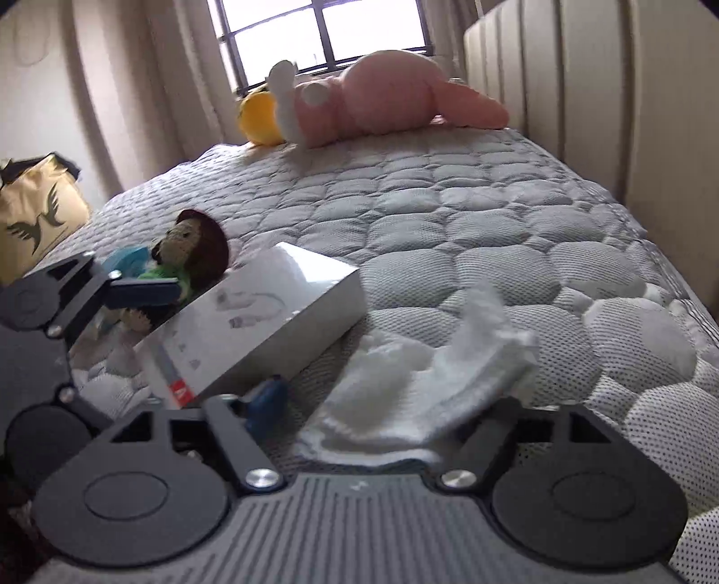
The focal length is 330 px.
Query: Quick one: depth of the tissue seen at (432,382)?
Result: About 12.0 cm from the camera.
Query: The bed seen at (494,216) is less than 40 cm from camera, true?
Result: Yes.
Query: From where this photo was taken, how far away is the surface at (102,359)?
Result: The camera is 23.2 cm from the surface at (102,359).
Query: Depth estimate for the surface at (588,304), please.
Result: It's roughly 17.2 cm from the lens.
